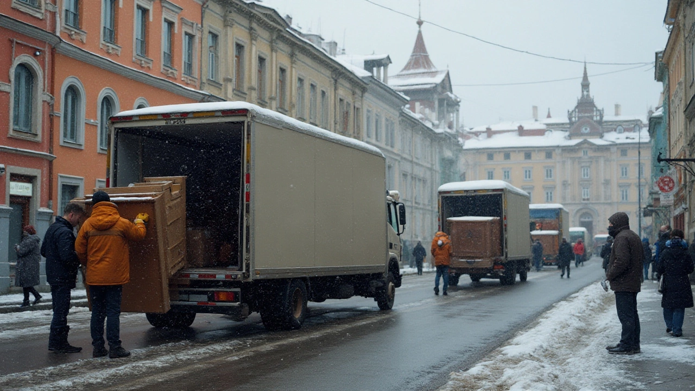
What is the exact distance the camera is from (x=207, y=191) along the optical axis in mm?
13273

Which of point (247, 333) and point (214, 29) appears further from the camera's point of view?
point (214, 29)

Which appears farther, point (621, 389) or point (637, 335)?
point (637, 335)

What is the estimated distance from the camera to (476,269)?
83.1 feet

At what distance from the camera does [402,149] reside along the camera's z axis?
2383 inches

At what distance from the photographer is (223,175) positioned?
44.3 ft

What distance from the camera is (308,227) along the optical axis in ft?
40.4

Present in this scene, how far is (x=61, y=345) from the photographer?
9.66 meters

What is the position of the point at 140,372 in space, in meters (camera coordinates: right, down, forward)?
(-2.06, 1.76, 8.25)

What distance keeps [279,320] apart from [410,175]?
50.9 metres

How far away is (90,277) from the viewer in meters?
9.20

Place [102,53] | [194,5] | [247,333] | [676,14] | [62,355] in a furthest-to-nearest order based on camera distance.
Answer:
[676,14] → [194,5] → [102,53] → [247,333] → [62,355]

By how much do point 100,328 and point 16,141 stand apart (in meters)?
13.9

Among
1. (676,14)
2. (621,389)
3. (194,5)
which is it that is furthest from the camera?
(676,14)

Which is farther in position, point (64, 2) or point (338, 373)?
point (64, 2)

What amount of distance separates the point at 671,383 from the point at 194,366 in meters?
4.77

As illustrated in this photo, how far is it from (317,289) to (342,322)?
749 mm

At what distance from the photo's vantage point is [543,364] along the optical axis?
356 inches

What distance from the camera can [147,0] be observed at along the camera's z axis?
2836 cm

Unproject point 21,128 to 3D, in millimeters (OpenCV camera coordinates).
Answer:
(-8615, -1757, 21969)

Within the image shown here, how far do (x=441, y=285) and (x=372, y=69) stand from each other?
31.2m

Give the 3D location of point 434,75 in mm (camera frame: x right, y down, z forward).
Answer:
(8098, -11246, 77750)

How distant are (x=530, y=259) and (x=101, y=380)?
25.0m
